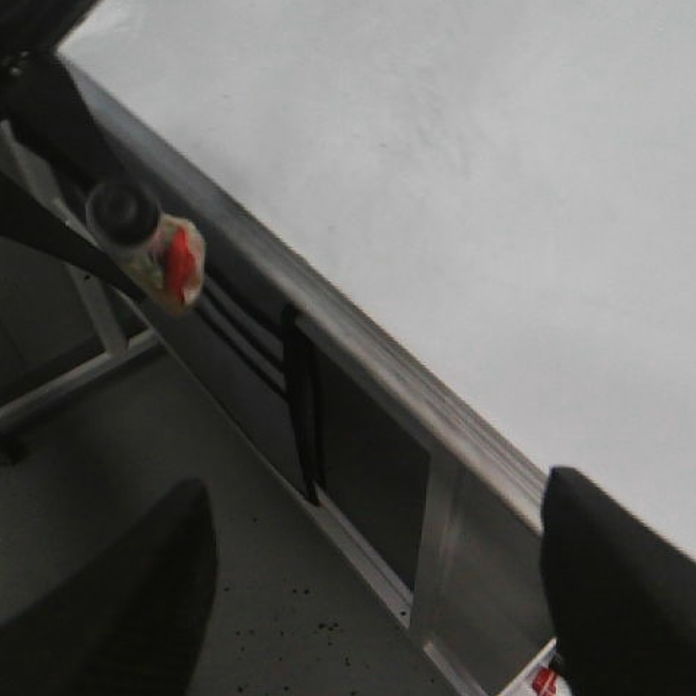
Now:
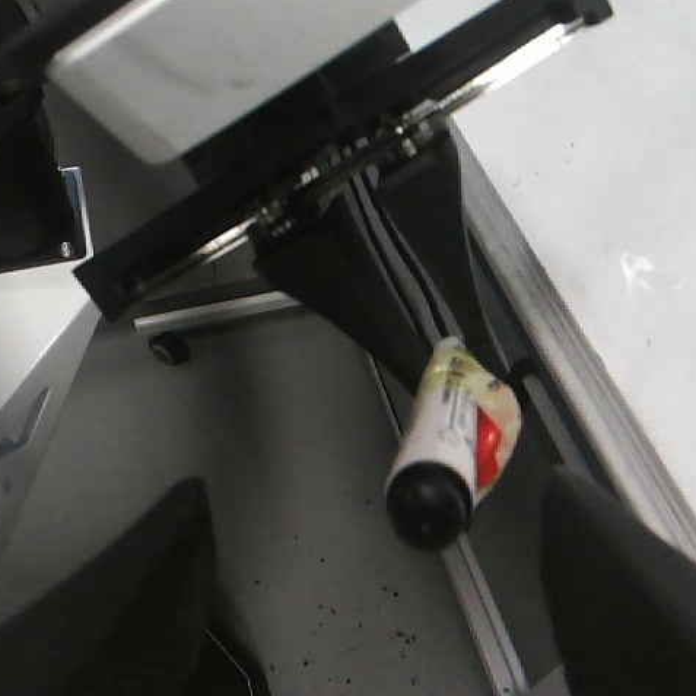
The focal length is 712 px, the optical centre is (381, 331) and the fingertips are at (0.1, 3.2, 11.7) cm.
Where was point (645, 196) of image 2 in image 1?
[292, 115]
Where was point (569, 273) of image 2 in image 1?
[261, 200]
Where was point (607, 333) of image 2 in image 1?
[301, 235]
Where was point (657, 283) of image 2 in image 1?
[321, 181]
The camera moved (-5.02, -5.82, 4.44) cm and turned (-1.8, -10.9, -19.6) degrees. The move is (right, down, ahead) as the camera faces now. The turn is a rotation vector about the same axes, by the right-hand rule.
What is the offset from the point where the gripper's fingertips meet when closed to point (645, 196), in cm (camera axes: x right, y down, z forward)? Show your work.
Same point in image 1: (292, 115)
Lens distortion: small
Without the rotation = (292, 115) rotated by (1.8, 10.9, 19.6) degrees = (508, 95)
Disparity in x = 508 - 645 = -137 px
Pixels from centre = 508 - 381 = 127 px
Depth = (focal length * move right - pixels from centre * move ahead) / disparity = (712 * (-5.02) - 127 * 4.44) / (-137) = (-3574.24 - 563.88) / (-137) = -4138.12 / (-137) = 30.2 cm
Right of the camera = (x - centre x) * depth / focal length = (645 - 381) * 30.2 / 712 = 11.2 cm
Down from the camera = (y - centre y) * depth / focal length = (196 - 331) * 30.2 / 712 = -5.7 cm
Offset = (right, down, depth) - fingertips = (11.2, -5.7, 30.2) - (0.1, 3.2, 11.7) = (11.1, -8.9, 18.5) cm
Between the fingers? no
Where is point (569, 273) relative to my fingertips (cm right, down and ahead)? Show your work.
Same point in image 1: (261, 200)
Lens distortion: small
Without the rotation = (261, 200) rotated by (1.8, 10.9, 19.6) degrees = (449, 168)
Disparity in x = 449 - 569 = -120 px
Pixels from centre = 449 - 381 = 68 px
Depth = (focal length * move right - pixels from centre * move ahead) / disparity = (712 * (-5.02) - 68 * 4.44) / (-120) = (-3574.24 - 301.92) / (-120) = -3876.16 / (-120) = 32.3 cm
Right of the camera = (x - centre x) * depth / focal length = (569 - 381) * 32.3 / 712 = 8.5 cm
Down from the camera = (y - centre y) * depth / focal length = (273 - 331) * 32.3 / 712 = -2.6 cm
Offset = (right, down, depth) - fingertips = (8.5, -2.6, 32.3) - (0.1, 3.2, 11.7) = (8.4, -5.8, 20.6) cm
Between the fingers? no
